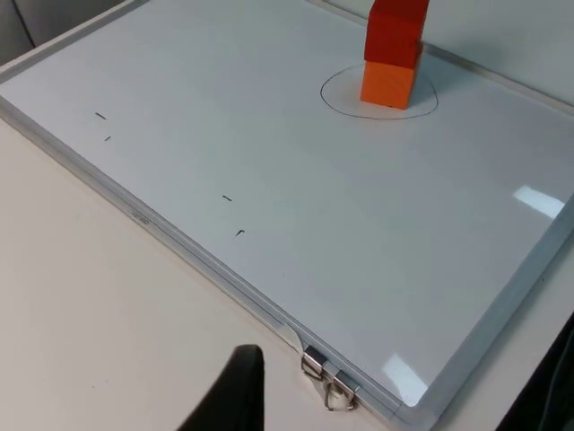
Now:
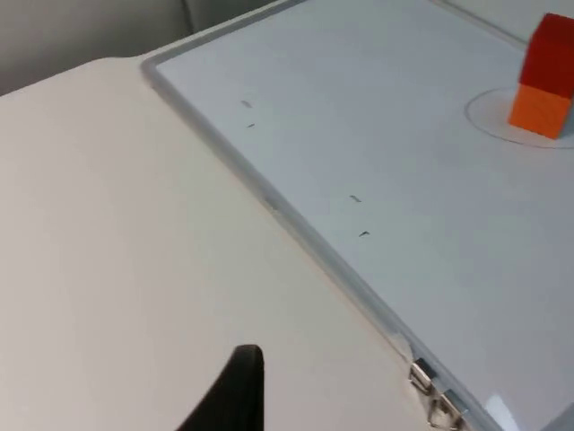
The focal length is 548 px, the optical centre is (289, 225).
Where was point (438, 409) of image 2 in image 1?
[333, 392]
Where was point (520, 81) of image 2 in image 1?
[365, 57]
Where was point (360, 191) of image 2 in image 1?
[230, 190]
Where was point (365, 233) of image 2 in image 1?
[240, 231]
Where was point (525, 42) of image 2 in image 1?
[368, 18]
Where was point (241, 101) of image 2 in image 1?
[94, 114]
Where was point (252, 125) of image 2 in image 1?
[109, 137]
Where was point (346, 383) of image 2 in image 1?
hidden
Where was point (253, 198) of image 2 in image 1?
[121, 215]
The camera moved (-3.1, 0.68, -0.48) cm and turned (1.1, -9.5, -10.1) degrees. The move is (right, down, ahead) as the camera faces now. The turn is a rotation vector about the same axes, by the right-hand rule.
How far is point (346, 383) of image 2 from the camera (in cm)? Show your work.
Same point in image 1: hidden, so can't triangulate
Estimated depth ≈ 40.8 cm
